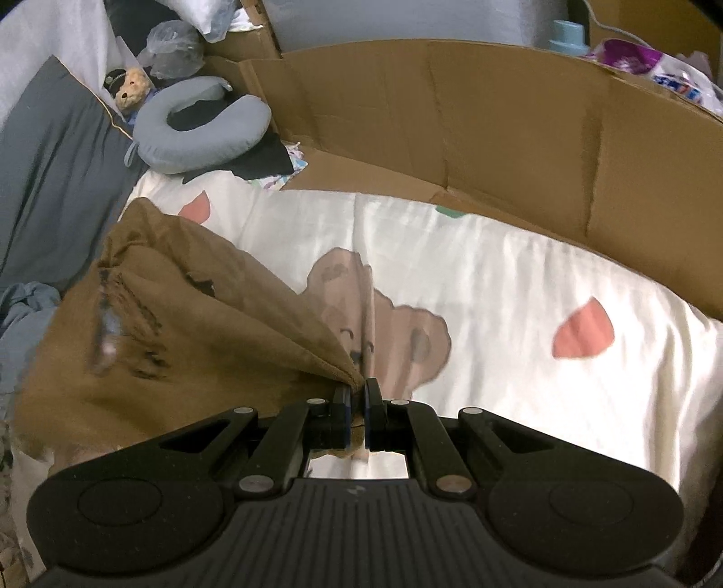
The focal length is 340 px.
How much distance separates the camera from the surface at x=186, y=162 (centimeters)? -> about 48.7 cm
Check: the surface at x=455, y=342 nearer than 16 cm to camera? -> nope
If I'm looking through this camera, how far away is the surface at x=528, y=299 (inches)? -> about 11.7 in
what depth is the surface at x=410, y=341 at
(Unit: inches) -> about 12.0 in
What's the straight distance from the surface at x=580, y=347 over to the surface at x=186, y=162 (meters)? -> about 0.618 m
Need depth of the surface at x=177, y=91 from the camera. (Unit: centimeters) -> about 52.0 cm
